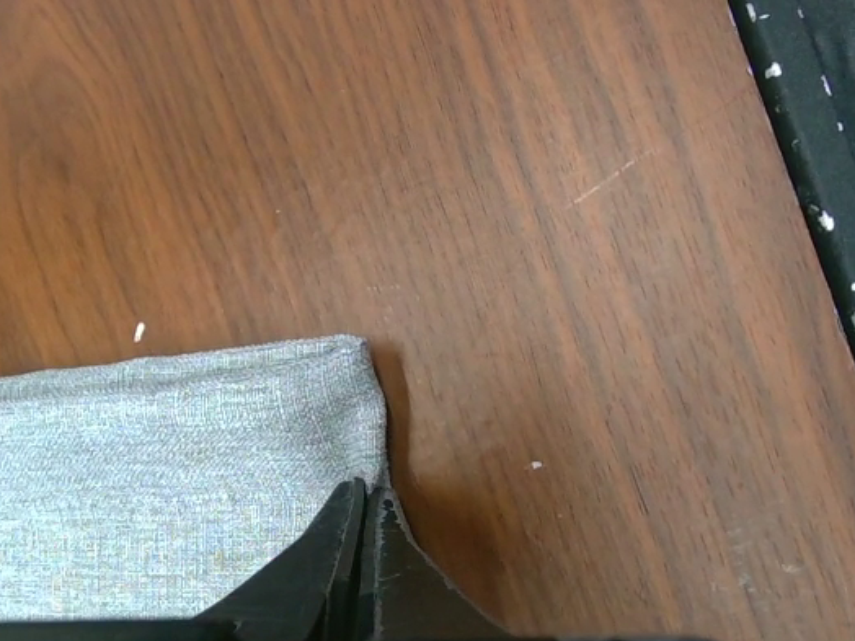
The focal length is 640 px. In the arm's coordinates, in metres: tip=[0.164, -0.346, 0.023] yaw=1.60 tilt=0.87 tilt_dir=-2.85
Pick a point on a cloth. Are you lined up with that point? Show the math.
Cloth: pixel (129, 488)
Where the gripper would land if lowered straight down: (382, 494)
Error right in the picture ≈ -0.065 m
Error up in the picture ≈ 0.001 m
Picture right, in the arm's axes = (cos(yaw), sin(yaw)) = (cos(1.60), sin(1.60)) = (-0.029, 1.000)
Picture up, in the arm's axes = (-sin(yaw), cos(yaw)) = (-1.000, -0.029)
Move = error right × picture right + error up × picture up = -0.065 × (-0.029, 1.000) + 0.001 × (-1.000, -0.029) = (0.001, -0.065) m
New position = tip + move = (0.164, -0.346) + (0.001, -0.065) = (0.165, -0.411) m
Length of the move = √(0.001² + (-0.065)²) = 0.065 m
Lined up (within 0.02 m)? 0.065 ≥ 0.02, so no
